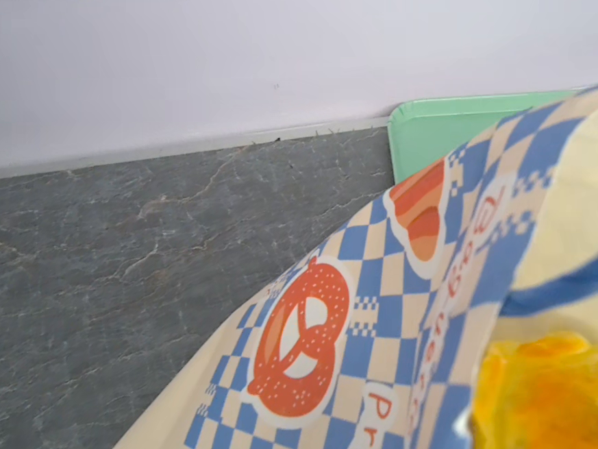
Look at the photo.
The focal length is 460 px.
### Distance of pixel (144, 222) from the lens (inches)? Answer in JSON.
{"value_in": 20.6}

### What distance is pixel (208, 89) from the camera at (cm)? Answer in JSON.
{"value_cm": 55.4}

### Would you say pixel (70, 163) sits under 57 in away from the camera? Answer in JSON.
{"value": true}

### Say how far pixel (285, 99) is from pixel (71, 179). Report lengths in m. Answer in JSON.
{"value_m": 0.250}

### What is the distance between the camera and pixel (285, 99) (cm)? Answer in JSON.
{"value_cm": 56.6}

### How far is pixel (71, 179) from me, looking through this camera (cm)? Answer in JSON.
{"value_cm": 57.5}

